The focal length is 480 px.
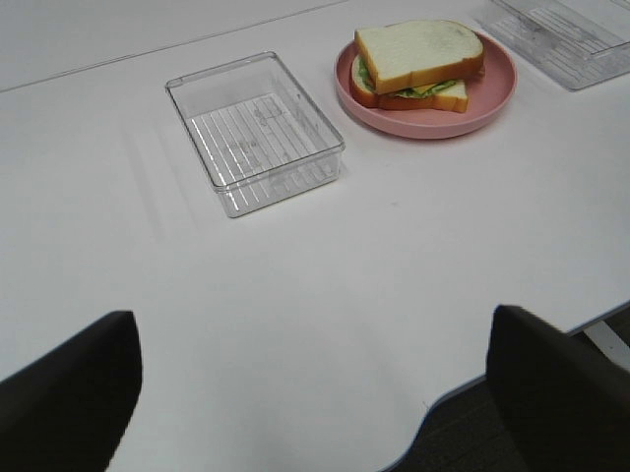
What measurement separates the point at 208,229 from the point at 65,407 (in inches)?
15.09

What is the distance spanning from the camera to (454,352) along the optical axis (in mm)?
375

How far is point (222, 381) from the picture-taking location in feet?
1.205

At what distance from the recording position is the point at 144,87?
2.045 ft

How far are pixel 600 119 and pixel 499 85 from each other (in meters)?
0.115

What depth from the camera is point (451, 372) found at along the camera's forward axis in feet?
1.195

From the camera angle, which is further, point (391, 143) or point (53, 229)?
point (391, 143)

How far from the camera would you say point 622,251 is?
1.408 feet

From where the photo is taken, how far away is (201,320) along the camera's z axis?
40.2cm

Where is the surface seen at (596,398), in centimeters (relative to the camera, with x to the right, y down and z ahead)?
(4.6, 3.0, 8.1)

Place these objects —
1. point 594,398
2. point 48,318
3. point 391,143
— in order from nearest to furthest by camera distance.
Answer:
point 594,398
point 48,318
point 391,143

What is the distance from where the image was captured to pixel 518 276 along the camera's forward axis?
41.6 cm

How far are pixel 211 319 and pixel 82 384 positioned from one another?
317mm

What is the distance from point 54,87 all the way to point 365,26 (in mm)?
427

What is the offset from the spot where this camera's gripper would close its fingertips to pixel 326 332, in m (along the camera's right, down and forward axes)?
(0.010, 0.063, 0.269)

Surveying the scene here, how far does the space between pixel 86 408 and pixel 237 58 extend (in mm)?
622

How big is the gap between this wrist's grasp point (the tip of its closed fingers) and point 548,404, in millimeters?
53

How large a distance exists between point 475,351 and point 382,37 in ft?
1.225

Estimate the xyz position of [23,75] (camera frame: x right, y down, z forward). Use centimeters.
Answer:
(-38.6, -18.5, 65.2)

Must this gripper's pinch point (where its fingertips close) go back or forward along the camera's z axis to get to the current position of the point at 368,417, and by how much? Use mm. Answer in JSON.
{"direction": "forward", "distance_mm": 225}

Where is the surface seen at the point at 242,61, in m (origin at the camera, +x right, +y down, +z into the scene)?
(-0.082, -0.177, 0.563)

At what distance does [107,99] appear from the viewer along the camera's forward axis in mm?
607

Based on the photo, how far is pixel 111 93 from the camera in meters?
0.616

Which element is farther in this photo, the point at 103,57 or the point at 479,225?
the point at 103,57

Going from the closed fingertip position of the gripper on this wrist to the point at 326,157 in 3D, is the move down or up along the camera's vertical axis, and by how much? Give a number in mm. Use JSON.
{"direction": "up", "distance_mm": 87}

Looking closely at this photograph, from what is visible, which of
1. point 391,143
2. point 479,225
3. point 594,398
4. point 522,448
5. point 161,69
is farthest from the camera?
point 161,69

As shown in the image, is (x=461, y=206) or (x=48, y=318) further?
(x=461, y=206)
